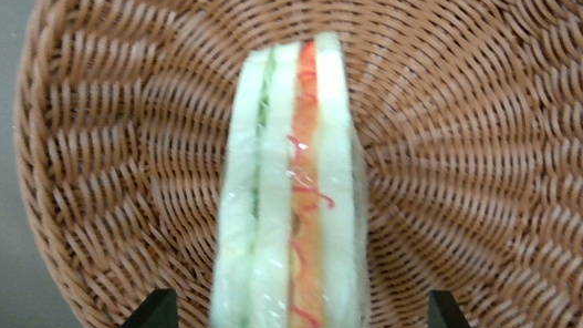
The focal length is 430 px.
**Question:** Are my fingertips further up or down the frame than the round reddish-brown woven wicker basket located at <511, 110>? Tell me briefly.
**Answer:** In the frame, the fingertips appear further down.

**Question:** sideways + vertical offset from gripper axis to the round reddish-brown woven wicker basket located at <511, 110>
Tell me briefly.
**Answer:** Shift 10.1 centimetres to the right and 6.8 centimetres up.

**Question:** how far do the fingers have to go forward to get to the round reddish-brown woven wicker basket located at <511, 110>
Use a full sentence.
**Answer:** The remaining forward travel before the fingers are even with the round reddish-brown woven wicker basket located at <511, 110> is 6.6 centimetres.

